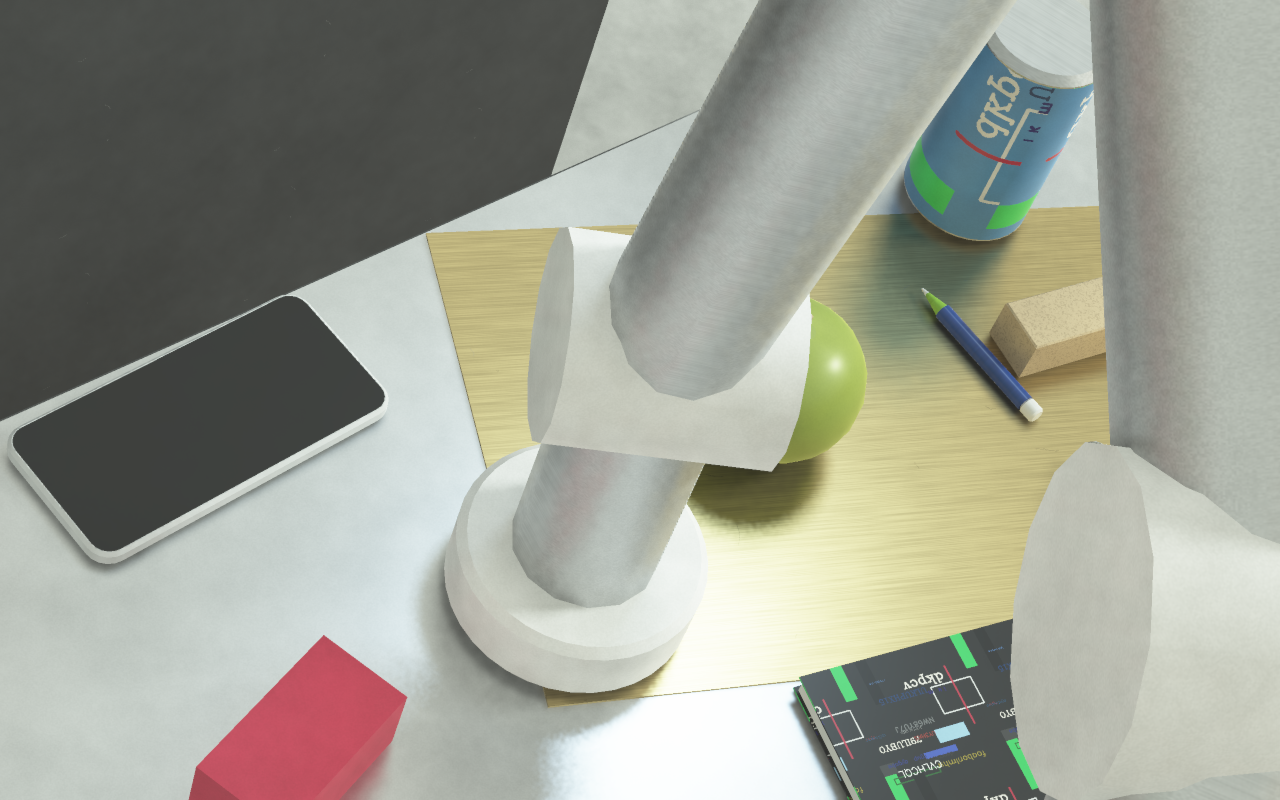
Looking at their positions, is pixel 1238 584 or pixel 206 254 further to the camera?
pixel 206 254

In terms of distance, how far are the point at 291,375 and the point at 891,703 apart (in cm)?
30.0

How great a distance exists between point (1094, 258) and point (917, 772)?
0.34m

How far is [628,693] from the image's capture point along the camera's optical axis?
110.3 cm

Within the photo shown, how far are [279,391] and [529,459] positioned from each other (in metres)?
0.12

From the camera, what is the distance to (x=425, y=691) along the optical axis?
1.08 m

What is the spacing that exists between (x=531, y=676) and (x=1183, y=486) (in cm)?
54.6

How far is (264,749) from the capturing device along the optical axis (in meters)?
1.01

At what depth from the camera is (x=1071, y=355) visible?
50.03 inches

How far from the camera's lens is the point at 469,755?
1068 mm

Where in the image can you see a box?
(1052,328)

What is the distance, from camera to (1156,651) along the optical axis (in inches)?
21.88

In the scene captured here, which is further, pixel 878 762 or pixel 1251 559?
pixel 878 762

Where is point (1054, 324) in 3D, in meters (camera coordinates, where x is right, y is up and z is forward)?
(0.200, 0.036, 1.256)

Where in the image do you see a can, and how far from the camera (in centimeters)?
(1005,122), 124.0 centimeters

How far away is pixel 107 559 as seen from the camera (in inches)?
42.34

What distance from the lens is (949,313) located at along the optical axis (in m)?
1.27

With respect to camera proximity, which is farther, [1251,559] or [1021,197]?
[1021,197]

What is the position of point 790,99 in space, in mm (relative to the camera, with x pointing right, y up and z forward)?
(45, 89, 773)
